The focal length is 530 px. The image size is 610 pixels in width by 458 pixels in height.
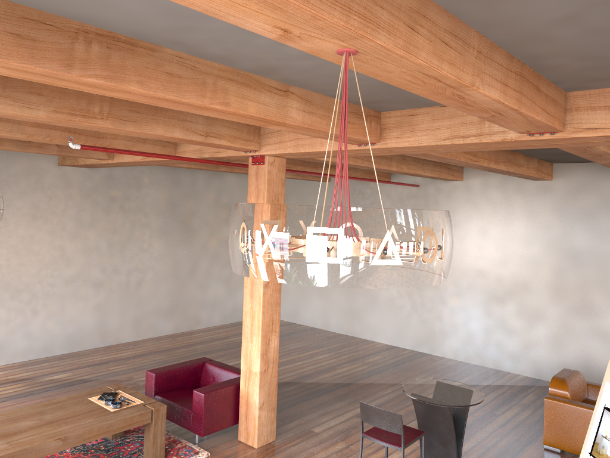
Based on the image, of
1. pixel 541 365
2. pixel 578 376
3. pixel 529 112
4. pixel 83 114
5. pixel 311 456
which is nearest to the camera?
pixel 529 112

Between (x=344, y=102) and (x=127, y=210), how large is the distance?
8287mm

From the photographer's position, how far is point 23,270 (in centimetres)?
818

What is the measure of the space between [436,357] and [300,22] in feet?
28.4

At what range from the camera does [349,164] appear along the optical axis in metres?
6.71

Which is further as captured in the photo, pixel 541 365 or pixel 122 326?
pixel 122 326

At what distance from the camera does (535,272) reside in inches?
330

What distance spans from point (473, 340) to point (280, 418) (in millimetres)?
4144

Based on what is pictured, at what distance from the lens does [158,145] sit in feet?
20.5

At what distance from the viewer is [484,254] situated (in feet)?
29.3

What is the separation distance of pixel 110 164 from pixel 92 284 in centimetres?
246

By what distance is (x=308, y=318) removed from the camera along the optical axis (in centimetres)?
1142

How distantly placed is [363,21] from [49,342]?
27.9 ft

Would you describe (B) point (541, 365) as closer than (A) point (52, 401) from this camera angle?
No

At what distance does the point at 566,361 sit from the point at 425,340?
2.39 meters

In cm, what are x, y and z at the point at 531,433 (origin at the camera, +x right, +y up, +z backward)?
(265, -269, -620)

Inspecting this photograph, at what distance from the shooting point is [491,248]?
887cm

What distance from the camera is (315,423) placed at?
6.25 meters

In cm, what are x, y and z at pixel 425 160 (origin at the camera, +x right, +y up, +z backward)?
(187, 68, -817)

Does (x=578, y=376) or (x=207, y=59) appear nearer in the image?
(x=207, y=59)

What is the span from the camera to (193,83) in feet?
9.93

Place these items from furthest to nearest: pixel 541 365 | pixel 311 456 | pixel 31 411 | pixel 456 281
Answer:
pixel 456 281, pixel 541 365, pixel 311 456, pixel 31 411

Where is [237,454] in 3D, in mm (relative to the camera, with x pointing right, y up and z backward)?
(-692, -2557, -5401)
